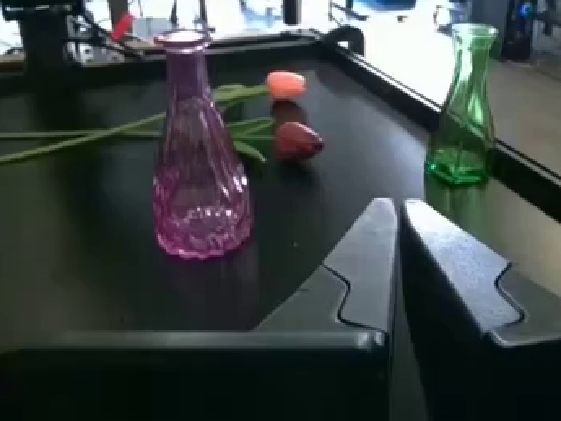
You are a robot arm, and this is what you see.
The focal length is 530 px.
[request] Is the gripper going to be short of the pink vase at (200, 150) even after moving 31 centimetres in the direction it points?
(A) No
(B) Yes
[reply] A
[request] How far left or right should I steer the arm to line up with the pink vase at (200, 150)?
(A) 10.9 centimetres right
(B) 10.9 centimetres left
[reply] B
